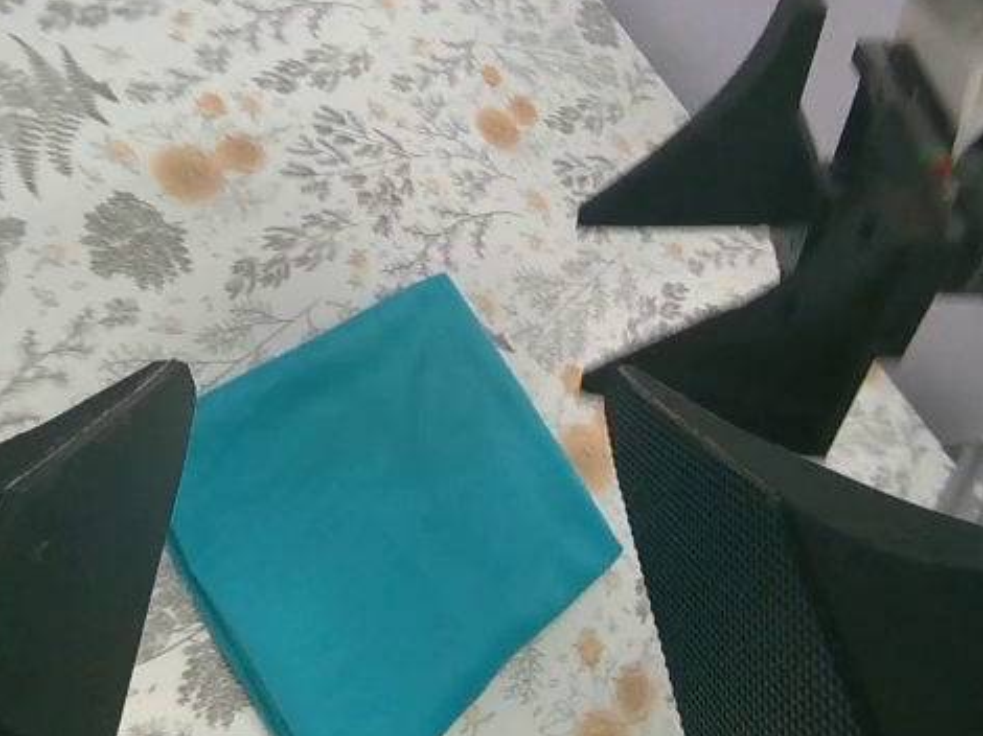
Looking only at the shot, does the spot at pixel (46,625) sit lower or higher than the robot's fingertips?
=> lower
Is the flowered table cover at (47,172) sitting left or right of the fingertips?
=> left
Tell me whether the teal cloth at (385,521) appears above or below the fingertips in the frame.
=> below
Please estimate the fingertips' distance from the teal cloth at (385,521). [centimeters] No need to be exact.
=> approx. 31 cm
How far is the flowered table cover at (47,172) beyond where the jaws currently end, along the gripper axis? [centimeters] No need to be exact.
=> approx. 26 cm
